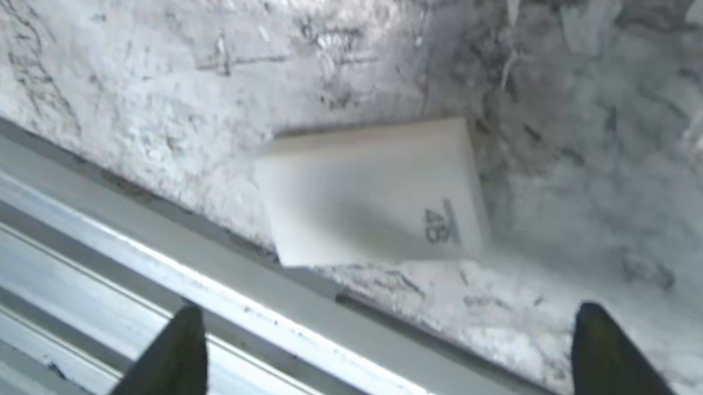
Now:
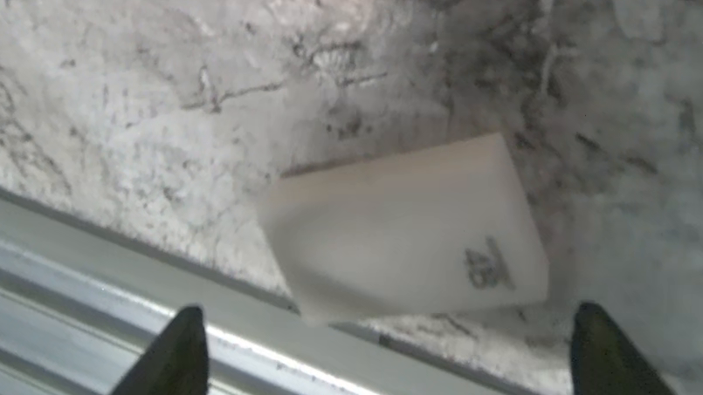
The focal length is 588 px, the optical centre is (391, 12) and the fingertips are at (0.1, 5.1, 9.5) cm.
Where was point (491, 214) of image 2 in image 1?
[448, 185]
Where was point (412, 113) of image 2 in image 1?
[394, 94]
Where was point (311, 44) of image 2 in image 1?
[317, 27]
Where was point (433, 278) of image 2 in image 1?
[394, 238]
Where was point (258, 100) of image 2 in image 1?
[264, 69]
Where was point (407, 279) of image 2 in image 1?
[372, 236]
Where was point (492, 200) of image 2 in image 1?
[451, 174]
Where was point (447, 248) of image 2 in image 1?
[409, 211]
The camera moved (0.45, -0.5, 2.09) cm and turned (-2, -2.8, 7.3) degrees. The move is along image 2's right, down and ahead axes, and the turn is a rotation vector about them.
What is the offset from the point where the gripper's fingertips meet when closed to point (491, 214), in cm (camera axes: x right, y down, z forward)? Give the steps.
Same point in image 1: (448, 185)
Lens distortion: small
Corrected for the turn = (448, 185) rotated by (2, 2.8, -7.3) degrees = (497, 154)
Disparity in y = 154 - 214 = -60 px
Pixels from centre = 154 - 12 = 142 px
Depth = (focal length * move down - pixels from centre * move ahead) / disparity = (588 * (-0.5) - 142 * 2.09) / (-60) = (-294 - 296.78) / (-60) = -590.78 / (-60) = 9.8 cm
Right of the camera: about 1.7 cm
Down from the camera: about 3.2 cm
Offset = (right, down, depth) - fingertips = (1.7, 3.2, 9.8) - (0.1, 5.1, 9.5) = (1.6, -1.9, 0.3) cm
Would closing now pinch that exact spot? maybe
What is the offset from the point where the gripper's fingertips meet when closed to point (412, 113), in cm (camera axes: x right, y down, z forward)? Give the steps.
Same point in image 1: (394, 94)
Lens distortion: small
Corrected for the turn = (394, 94) rotated by (2, 2.8, -7.3) degrees = (432, 70)
Disparity in y = 70 - 113 = -43 px
Pixels from centre = 70 - 12 = 58 px
Depth = (focal length * move down - pixels from centre * move ahead) / disparity = (588 * (-0.5) - 58 * 2.09) / (-43) = (-294 - 121.22) / (-43) = -415.22 / (-43) = 9.7 cm
Right of the camera: about 0.3 cm
Down from the camera: about 1.5 cm
Offset = (right, down, depth) - fingertips = (0.3, 1.5, 9.7) - (0.1, 5.1, 9.5) = (0.2, -3.6, 0.2) cm
Would closing now pinch that exact spot? no
